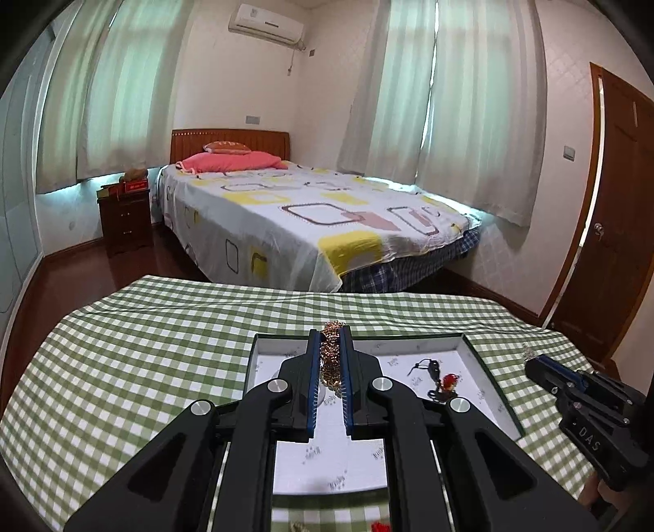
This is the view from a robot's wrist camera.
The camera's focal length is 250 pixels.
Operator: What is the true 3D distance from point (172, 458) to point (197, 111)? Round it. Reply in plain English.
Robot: Taking depth into account, point (172, 458) and point (197, 111) are 264 cm apart.
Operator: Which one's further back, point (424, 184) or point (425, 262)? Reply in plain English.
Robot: Looking at point (424, 184) and point (425, 262), the one further back is point (424, 184).
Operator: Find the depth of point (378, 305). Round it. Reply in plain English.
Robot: In this image, the depth of point (378, 305) is roughly 51 cm.
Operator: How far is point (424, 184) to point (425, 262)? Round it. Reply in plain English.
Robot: The direct distance between point (424, 184) and point (425, 262) works out to 96 cm.
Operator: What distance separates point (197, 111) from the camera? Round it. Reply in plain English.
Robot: The range from the camera to point (197, 111) is 176 cm.
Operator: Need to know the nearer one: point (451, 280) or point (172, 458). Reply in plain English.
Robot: Depth-wise, of point (451, 280) and point (172, 458), the nearer is point (172, 458).
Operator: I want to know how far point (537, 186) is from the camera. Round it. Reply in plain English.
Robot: The estimated depth of point (537, 186) from the camera is 114 cm.
